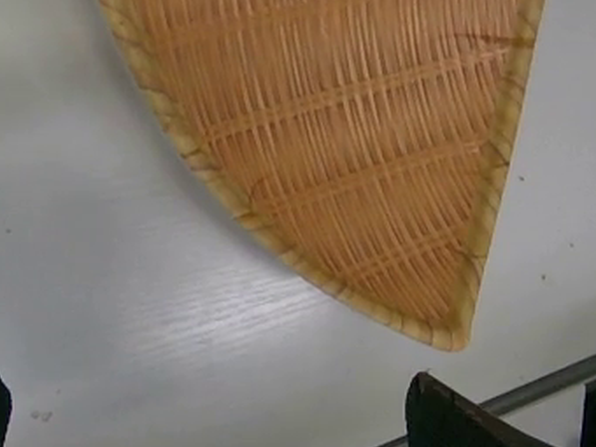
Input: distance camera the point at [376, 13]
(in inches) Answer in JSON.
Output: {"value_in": 12.8}
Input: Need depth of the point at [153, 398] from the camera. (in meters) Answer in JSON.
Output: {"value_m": 0.303}
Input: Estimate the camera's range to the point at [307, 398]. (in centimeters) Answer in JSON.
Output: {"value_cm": 35.1}
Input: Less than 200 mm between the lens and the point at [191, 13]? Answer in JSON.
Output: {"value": false}
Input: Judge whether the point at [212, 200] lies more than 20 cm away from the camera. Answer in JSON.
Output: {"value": true}
